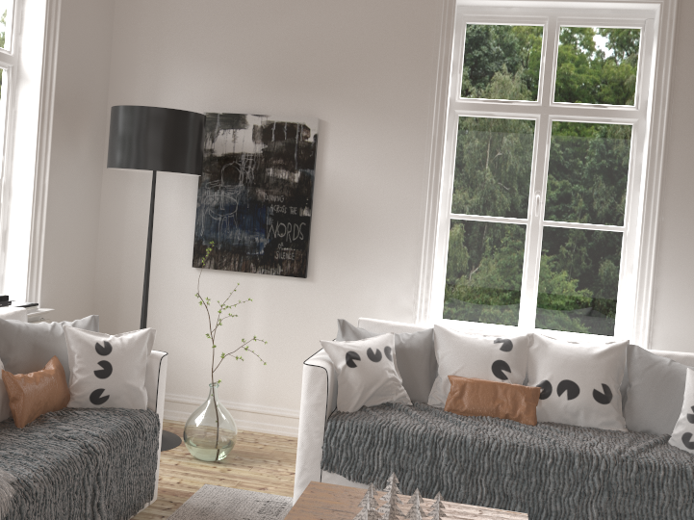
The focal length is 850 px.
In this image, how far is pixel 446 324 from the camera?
4935mm

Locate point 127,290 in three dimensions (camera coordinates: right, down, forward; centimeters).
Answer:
(-131, 18, 506)

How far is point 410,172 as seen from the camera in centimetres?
474

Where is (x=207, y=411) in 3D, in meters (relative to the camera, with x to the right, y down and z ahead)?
(-0.70, 0.76, 4.28)

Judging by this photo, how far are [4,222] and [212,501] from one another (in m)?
1.84

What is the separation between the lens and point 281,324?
16.1 feet

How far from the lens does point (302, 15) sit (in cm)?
480

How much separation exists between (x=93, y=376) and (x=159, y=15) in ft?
8.07

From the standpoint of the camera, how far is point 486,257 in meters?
4.90

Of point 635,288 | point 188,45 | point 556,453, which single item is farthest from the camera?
point 188,45

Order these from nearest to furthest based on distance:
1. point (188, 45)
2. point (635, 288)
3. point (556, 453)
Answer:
point (556, 453) < point (635, 288) < point (188, 45)

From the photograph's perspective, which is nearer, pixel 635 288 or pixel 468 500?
pixel 468 500

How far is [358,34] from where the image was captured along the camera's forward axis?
476 centimetres

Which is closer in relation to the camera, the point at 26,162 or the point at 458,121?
the point at 26,162

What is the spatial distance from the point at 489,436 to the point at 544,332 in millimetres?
1374

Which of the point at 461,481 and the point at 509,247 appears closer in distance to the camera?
the point at 461,481

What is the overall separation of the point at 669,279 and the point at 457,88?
1.53 metres

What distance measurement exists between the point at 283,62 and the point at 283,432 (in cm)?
212

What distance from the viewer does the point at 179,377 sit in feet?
16.5

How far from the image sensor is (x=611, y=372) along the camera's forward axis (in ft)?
12.9

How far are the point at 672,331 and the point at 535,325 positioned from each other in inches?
27.8

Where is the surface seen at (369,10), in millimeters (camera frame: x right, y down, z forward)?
(124, -1397, 4742)

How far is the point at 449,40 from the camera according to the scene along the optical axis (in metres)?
4.70
